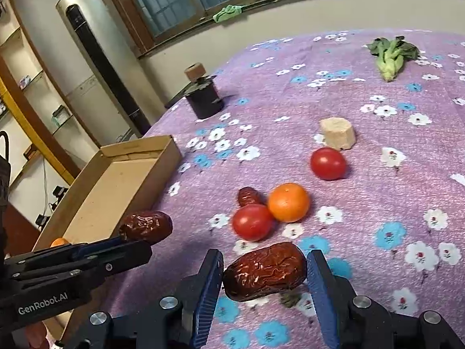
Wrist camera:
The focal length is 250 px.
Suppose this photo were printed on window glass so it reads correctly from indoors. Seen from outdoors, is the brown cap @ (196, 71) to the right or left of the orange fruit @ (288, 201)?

right

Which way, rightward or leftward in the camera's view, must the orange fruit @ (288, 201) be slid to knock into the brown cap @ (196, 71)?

leftward

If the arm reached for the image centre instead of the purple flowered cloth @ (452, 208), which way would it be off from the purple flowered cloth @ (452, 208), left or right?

left

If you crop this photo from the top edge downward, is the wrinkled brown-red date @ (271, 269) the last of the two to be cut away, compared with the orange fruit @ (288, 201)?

yes

